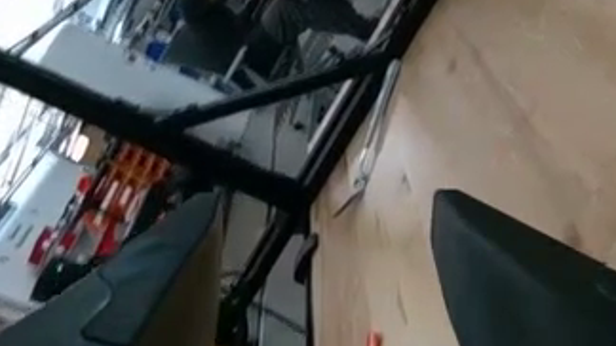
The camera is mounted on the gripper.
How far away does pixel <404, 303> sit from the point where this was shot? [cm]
Approx. 47.8 centimeters.
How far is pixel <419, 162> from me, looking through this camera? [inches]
Approx. 21.6 inches.
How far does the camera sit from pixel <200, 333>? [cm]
Approx. 9.0 centimeters.
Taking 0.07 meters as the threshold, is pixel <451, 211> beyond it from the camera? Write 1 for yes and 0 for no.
1
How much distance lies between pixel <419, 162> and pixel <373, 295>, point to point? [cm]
Approx. 12.2 centimeters.
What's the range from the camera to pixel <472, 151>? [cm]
Approx. 47.4 centimeters.
